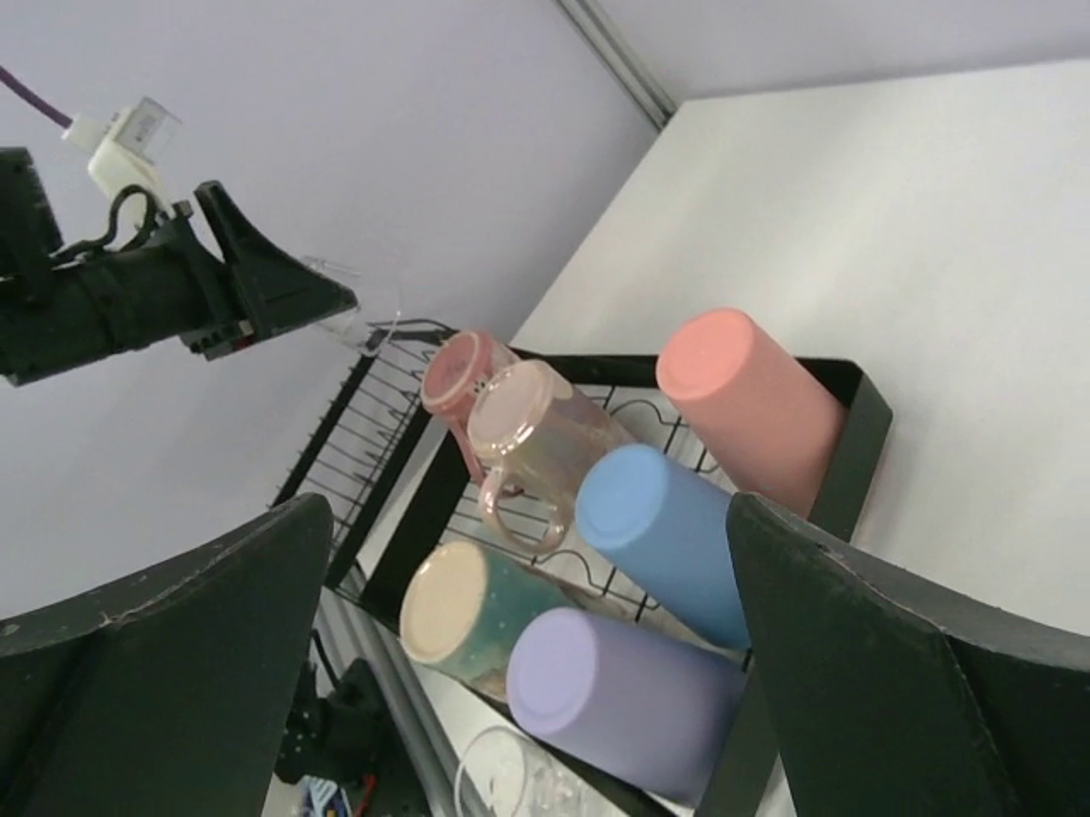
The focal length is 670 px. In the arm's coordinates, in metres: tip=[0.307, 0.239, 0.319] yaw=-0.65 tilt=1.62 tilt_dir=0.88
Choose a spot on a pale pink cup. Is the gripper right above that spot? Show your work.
Pale pink cup: pixel (755, 407)
Going straight down, the gripper lands at: (943, 791)
Error right in the picture: about 0.006 m (as if seen from straight overhead; perspective puts the point's pixel left of the landing spot)
Error up in the picture: about 0.156 m
Picture right, in the arm's axes = (cos(yaw), sin(yaw)) = (cos(-0.65), sin(-0.65)) = (0.796, -0.605)
Picture up, in the arm's axes = (-sin(yaw), cos(yaw)) = (0.605, 0.796)
Move = error right * picture right + error up * picture up = 0.006 * (0.796, -0.605) + 0.156 * (0.605, 0.796) = (0.099, 0.121) m
Target = tip + move = (0.307, 0.239) + (0.099, 0.121) = (0.406, 0.360) m
Length of the move = sqrt(0.099^2 + 0.121^2) = 0.156 m
Lined up (within 0.02 m)? 0.156 >= 0.02, so no
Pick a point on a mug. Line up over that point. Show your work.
Mug: pixel (539, 433)
Going straight down, the gripper lands at: (943, 791)
Error right in the picture: about -0.142 m
Error up in the picture: about 0.225 m
Picture right, in the arm's axes = (cos(yaw), sin(yaw)) = (cos(-0.65), sin(-0.65)) = (0.796, -0.605)
Picture up, in the arm's axes = (-sin(yaw), cos(yaw)) = (0.605, 0.796)
Move = error right * picture right + error up * picture up = -0.142 * (0.796, -0.605) + 0.225 * (0.605, 0.796) = (0.023, 0.265) m
Target = tip + move = (0.307, 0.239) + (0.023, 0.265) = (0.330, 0.504) m
Length of the move = sqrt(0.023^2 + 0.265^2) = 0.266 m
Lined up to begin with (within 0.02 m)? 0.266 >= 0.02, so no
